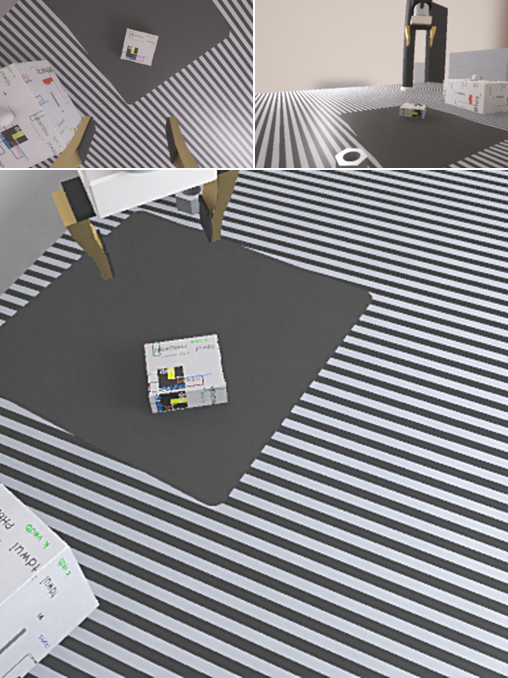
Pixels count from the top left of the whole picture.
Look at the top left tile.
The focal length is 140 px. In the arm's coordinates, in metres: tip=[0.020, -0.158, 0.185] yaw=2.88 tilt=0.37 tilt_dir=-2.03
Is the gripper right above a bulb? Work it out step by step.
Bulb: at (5, 118)
Going straight down, the gripper lands at: (130, 78)
Error right in the image ~ -0.202 m
Error up in the image ~ -0.039 m
Image right, in the arm's axes = (cos(yaw), sin(yaw)) = (cos(2.88), sin(2.88)) = (-0.966, 0.259)
Image up, in the arm's axes = (-sin(yaw), cos(yaw)) = (-0.259, -0.966)
Move = error right * image right + error up * image up = -0.202 * (-0.966, 0.259) + (-0.039) * (-0.259, -0.966) = (0.205, -0.015) m
New position = tip + move = (0.020, -0.158) + (0.205, -0.015) = (0.225, -0.173) m
Distance to move = sqrt(0.205**2 + (-0.015)**2) = 0.206 m
Lined up (within 0.02 m)? 0.206 >= 0.02, so no
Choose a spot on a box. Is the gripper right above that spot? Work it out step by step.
Box: at (139, 47)
Going straight down, the gripper lands at: (130, 78)
Error right in the image ~ 0.021 m
Error up in the image ~ 0.075 m
Image right, in the arm's axes = (cos(yaw), sin(yaw)) = (cos(2.88), sin(2.88)) = (-0.966, 0.259)
Image up, in the arm's axes = (-sin(yaw), cos(yaw)) = (-0.259, -0.966)
Move = error right * image right + error up * image up = 0.021 * (-0.966, 0.259) + 0.075 * (-0.259, -0.966) = (-0.040, -0.067) m
New position = tip + move = (0.020, -0.158) + (-0.040, -0.067) = (-0.020, -0.225) m
Distance to move = sqrt((-0.040)**2 + (-0.067)**2) = 0.078 m
Lined up (within 0.02 m)? 0.078 >= 0.02, so no
